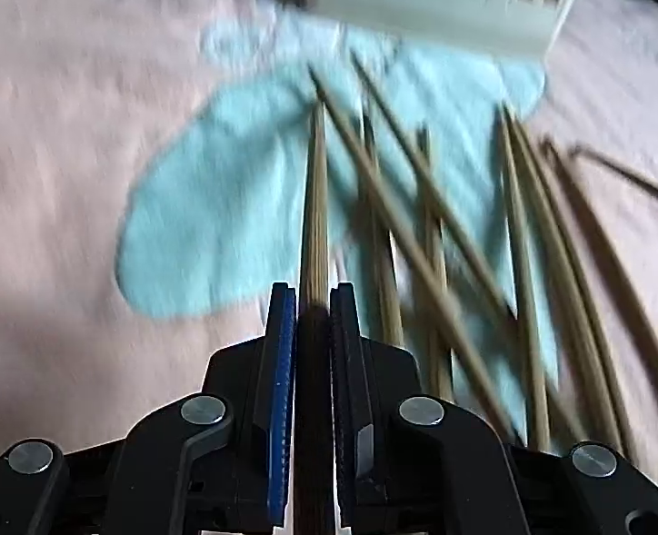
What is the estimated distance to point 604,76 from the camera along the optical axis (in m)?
0.40

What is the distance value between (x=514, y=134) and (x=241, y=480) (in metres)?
0.28

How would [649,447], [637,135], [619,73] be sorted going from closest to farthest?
[649,447]
[637,135]
[619,73]

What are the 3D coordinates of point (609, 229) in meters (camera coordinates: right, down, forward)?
(0.149, -0.015, 0.272)

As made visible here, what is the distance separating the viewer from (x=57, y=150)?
22.0 centimetres

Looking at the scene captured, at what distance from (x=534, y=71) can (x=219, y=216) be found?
270mm

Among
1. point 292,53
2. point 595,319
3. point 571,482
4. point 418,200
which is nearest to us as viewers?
point 571,482

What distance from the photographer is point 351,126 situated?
271 millimetres

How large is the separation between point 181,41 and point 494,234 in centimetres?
20.2

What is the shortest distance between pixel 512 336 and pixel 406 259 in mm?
53

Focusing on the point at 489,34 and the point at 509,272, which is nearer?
the point at 509,272

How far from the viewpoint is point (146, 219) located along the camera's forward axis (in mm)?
211

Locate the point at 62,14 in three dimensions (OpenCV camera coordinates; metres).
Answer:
(-0.164, -0.148, 0.287)

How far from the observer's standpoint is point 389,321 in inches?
8.03

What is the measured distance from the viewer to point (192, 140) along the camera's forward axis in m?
0.24

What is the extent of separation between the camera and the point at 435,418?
7.5 cm

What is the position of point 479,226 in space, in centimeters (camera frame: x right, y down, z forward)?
(6.9, -1.7, 25.0)

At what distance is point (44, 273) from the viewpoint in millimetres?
184

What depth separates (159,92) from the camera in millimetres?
260

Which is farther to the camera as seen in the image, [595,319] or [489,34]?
[489,34]

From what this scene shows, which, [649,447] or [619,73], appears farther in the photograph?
[619,73]

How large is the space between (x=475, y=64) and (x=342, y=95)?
119mm

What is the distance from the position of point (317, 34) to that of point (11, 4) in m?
0.20
